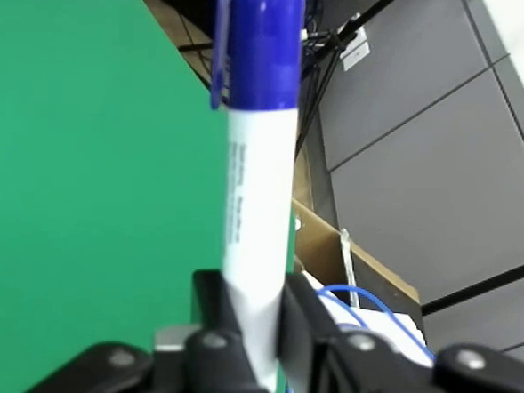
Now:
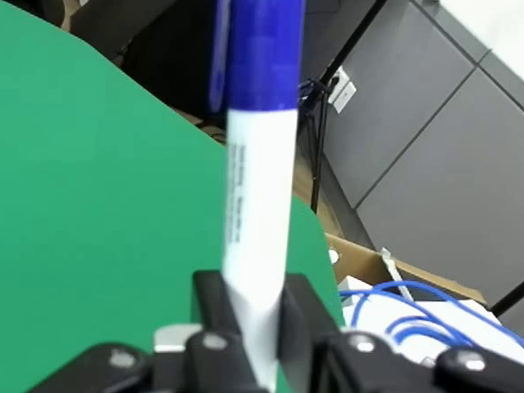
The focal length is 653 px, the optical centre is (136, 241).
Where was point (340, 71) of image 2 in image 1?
[360, 29]
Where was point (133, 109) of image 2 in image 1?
[154, 56]
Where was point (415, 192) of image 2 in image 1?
[390, 172]
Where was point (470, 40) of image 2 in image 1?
[493, 38]
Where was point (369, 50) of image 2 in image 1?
[396, 16]
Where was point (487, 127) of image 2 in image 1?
[478, 131]
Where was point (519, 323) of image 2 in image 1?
[442, 323]
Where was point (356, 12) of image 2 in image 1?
out of view
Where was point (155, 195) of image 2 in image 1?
[154, 158]
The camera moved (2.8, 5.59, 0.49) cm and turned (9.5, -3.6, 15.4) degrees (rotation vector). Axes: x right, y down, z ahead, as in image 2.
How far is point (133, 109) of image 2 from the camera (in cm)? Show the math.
Same point in image 1: (154, 56)
Lens distortion: small
With the camera's turn undone = (154, 56) rotated by (-9.5, 3.6, -15.4) degrees = (159, 164)
Parallax in y = 164 - 109 = 55 px
Pixels from centre = 164 - 241 = -77 px
Depth = (focal length * move down - pixels from centre * move ahead) / parallax = (653 * 5.59 - (-77) * 0.49) / 55 = (3650.27 - (-37.73)) / 55 = 3688 / 55 = 67.1 cm
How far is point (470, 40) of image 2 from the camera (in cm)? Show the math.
Same point in image 1: (493, 38)
Lens distortion: small
With the camera's turn undone = (493, 38) rotated by (-9.5, 3.6, -15.4) degrees = (476, 56)
Parallax in y = 56 - 40 = 16 px
Pixels from centre = 56 - 241 = -185 px
Depth = (focal length * move down - pixels from centre * move ahead) / parallax = (653 * 5.59 - (-185) * 0.49) / 16 = (3650.27 - (-90.65)) / 16 = 3740.92 / 16 = 233.8 cm
